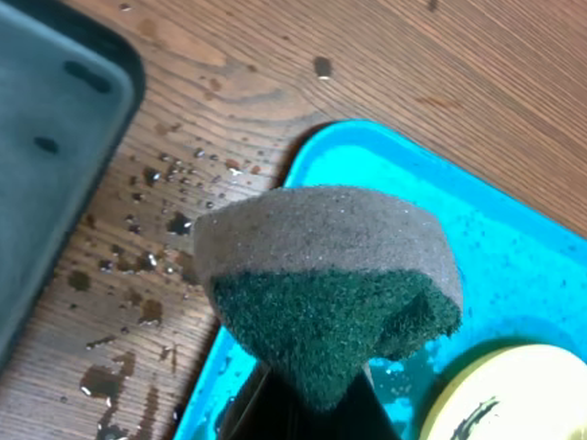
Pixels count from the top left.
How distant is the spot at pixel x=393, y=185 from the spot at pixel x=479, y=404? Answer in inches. My estimate is 7.2 in.
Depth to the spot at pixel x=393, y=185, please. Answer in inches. 11.9 in.
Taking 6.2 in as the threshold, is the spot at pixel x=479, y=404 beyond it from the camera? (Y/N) Y
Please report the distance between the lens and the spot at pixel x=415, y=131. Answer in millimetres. 309 mm.
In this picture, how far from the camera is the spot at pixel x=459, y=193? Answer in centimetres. The camera is 31.4 cm from the spot at pixel x=459, y=193.
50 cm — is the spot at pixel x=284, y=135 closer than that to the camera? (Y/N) Y
